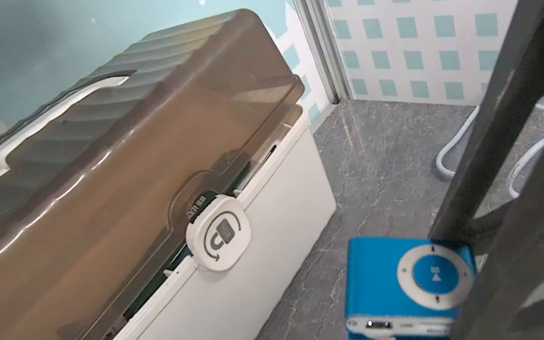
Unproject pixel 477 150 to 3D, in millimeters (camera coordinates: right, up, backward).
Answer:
(56, 5, -103)

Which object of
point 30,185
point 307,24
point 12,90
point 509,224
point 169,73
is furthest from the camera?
point 307,24

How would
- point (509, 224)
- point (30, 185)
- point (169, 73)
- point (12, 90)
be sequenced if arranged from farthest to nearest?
point (12, 90)
point (169, 73)
point (30, 185)
point (509, 224)

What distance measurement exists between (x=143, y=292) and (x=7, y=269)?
0.077 m

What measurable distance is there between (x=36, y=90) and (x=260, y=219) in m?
0.235

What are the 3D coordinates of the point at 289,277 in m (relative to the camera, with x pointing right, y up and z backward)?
(0.022, -0.107, -0.442)

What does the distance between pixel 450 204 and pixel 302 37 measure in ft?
2.000

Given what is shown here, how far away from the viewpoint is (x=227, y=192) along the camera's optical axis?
358mm

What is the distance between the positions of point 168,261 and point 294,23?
455 millimetres

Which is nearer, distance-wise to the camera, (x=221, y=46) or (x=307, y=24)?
(x=221, y=46)

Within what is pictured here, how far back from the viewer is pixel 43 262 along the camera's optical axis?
282 millimetres

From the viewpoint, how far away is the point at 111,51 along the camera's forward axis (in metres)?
0.498

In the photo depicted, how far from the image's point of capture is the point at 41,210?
284mm

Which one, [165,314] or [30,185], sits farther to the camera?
[165,314]

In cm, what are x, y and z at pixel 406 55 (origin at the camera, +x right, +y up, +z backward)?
(21.3, 16.9, -63.3)

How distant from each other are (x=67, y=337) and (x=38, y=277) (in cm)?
4.0

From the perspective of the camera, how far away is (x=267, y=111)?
0.394 meters

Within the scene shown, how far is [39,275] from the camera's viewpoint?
28.1 cm

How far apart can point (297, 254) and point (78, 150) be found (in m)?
0.223

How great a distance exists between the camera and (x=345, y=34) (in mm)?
686

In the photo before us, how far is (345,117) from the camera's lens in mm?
660

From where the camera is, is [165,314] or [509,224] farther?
[165,314]

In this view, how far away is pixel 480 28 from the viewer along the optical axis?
52.9 cm
